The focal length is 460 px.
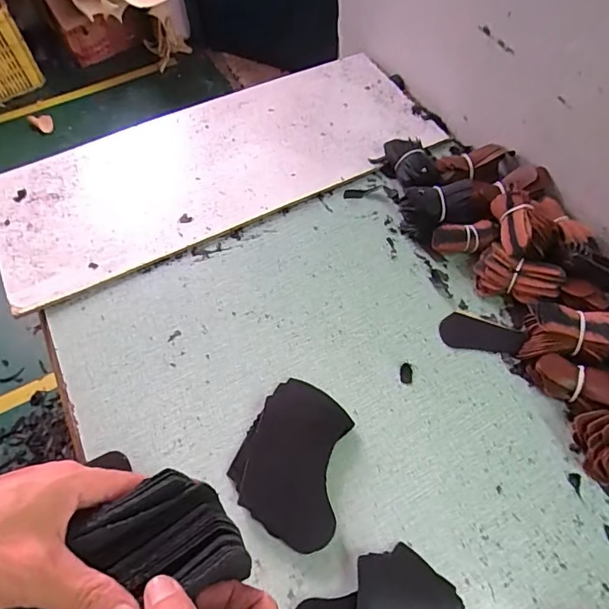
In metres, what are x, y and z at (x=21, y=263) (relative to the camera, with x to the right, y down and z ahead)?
(-0.305, -0.044, 0.499)

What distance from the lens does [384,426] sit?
0.418 meters

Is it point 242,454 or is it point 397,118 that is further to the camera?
point 397,118

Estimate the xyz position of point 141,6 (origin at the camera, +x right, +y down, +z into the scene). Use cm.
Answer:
(-52.6, -96.0, 149.4)

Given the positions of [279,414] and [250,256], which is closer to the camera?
[279,414]

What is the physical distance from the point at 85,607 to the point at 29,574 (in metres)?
0.032

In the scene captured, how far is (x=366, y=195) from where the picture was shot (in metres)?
0.554

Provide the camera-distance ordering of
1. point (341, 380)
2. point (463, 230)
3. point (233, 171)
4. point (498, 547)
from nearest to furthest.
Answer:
point (498, 547) < point (341, 380) < point (463, 230) < point (233, 171)

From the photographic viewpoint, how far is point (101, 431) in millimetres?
415

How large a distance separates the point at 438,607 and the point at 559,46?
0.499 metres

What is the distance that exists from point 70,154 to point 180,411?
37.3cm

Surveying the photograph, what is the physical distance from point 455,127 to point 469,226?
0.553 feet

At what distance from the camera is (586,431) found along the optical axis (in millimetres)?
384

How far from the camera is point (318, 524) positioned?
14.38 inches

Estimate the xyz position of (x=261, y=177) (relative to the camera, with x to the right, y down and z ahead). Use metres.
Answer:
(-0.052, -0.154, 0.562)

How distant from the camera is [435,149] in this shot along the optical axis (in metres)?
0.589

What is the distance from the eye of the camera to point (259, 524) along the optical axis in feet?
1.244

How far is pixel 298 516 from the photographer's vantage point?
369 mm

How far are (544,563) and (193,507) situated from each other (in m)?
0.280

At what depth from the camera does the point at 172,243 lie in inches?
20.37

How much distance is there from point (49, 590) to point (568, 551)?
0.364 meters

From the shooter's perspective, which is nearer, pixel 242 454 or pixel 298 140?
pixel 242 454

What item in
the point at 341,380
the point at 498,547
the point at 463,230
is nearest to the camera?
the point at 498,547
